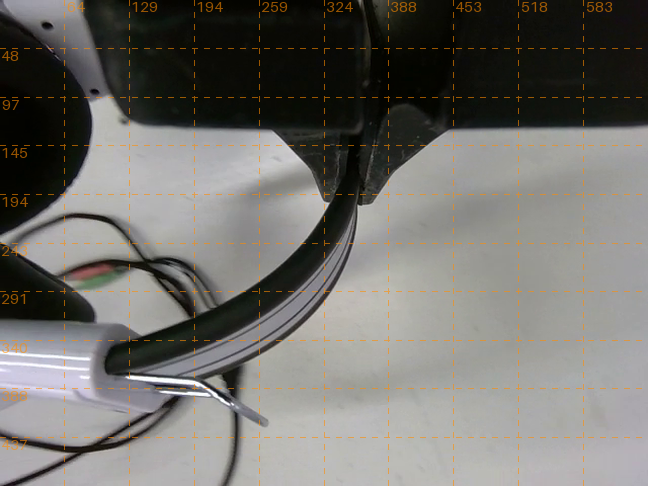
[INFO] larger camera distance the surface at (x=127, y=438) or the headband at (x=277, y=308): The surface at (x=127, y=438)
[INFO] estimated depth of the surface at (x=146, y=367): 9 centimetres
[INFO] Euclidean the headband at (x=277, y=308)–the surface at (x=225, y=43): 8 centimetres
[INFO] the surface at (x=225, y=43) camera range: 3 centimetres
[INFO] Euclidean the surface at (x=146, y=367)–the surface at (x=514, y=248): 25 centimetres
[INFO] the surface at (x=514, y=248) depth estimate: 27 centimetres
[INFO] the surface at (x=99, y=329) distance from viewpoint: 9 centimetres
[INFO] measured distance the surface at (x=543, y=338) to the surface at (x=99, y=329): 27 centimetres
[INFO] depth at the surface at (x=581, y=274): 26 centimetres
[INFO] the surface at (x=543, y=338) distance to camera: 27 centimetres
